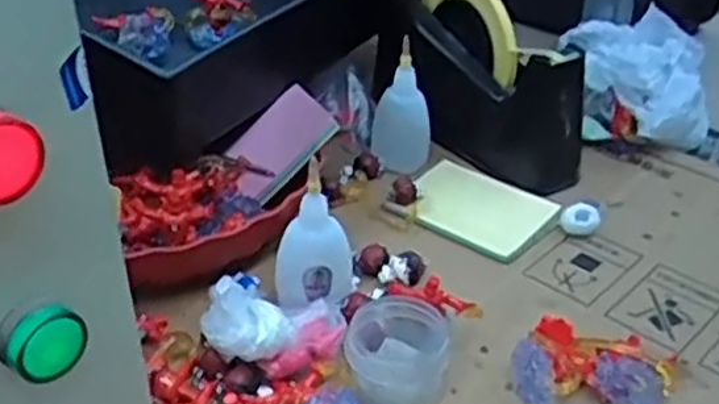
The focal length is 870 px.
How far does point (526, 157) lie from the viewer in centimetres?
68.2

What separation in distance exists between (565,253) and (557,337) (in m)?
0.09

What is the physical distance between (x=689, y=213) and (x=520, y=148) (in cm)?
13.2

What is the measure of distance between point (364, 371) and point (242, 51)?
1.037ft

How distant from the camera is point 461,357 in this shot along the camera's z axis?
0.49m

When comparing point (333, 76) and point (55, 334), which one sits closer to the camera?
point (55, 334)

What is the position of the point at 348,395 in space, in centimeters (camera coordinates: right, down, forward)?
(-0.6, 9.9, 44.1)

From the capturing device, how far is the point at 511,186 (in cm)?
63.2

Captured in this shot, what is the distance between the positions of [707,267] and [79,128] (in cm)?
44.0

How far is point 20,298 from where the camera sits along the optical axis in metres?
0.30

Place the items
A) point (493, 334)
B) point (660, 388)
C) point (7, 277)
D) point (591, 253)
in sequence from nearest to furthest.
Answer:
point (7, 277)
point (660, 388)
point (493, 334)
point (591, 253)

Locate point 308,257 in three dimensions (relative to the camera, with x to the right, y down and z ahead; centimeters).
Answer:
(-3.0, 3.2, 50.4)

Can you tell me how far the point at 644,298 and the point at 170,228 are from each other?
0.30 meters

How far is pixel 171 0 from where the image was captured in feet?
2.62

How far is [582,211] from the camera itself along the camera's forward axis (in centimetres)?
58.2

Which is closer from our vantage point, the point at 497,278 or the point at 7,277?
the point at 7,277

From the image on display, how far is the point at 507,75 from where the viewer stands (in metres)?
0.64

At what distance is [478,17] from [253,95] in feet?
0.61

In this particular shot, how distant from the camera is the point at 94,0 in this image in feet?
2.65

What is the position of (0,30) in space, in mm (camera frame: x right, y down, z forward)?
(-108, -51, 260)

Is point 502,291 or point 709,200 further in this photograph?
point 709,200

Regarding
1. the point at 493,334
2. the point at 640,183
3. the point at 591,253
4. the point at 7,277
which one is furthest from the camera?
the point at 640,183

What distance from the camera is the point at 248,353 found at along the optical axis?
17.88 inches
